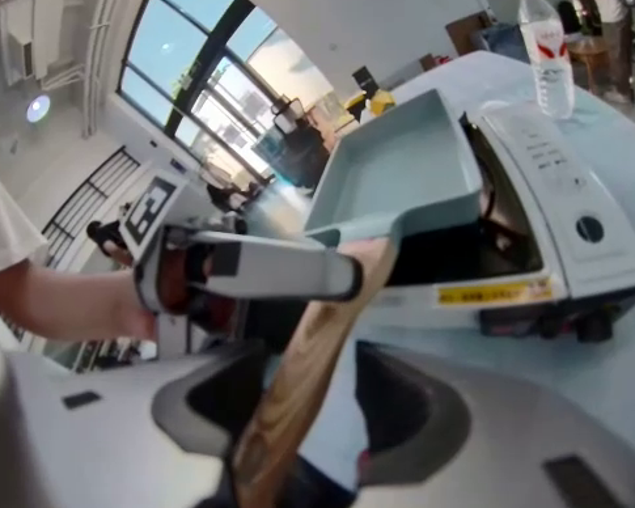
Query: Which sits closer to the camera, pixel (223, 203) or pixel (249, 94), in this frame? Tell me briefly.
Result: That's pixel (249, 94).
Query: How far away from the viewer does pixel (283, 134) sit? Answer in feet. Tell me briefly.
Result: About 7.9 feet.
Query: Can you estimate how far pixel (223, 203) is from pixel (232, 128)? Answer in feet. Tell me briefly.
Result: Around 6.8 feet.
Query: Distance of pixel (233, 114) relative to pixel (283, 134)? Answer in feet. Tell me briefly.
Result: Straight line: 5.5 feet.
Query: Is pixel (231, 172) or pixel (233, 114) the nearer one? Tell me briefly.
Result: Pixel (233, 114) is closer to the camera.
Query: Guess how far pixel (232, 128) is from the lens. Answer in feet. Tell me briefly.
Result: About 11.0 feet.
